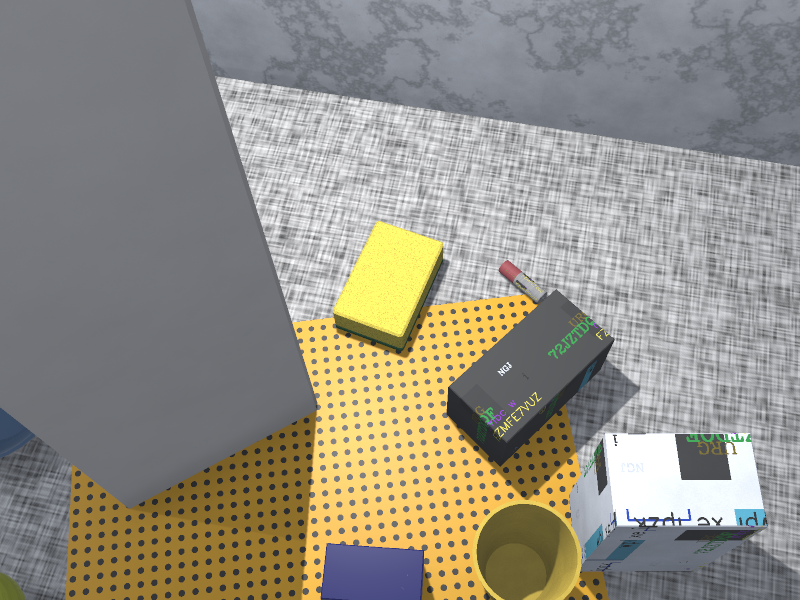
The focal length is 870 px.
Prompt: Any idea how far the box at pixel (666, 501) is from the sponge at pixel (389, 285)? Measure in centimeters.
Response: Approx. 32.7cm

Prompt: 4cm wide hole, the sponge at pixel (389, 285) pass or not
Answer yes or no.
Response: No

Prompt: In the real world, how long is the sponge at pixel (389, 285)? Measure in centimeters.
Response: Approx. 11.0cm

Prompt: Give me the depth of the box at pixel (666, 501). Measure in centimeters.
Response: Approx. 56.7cm

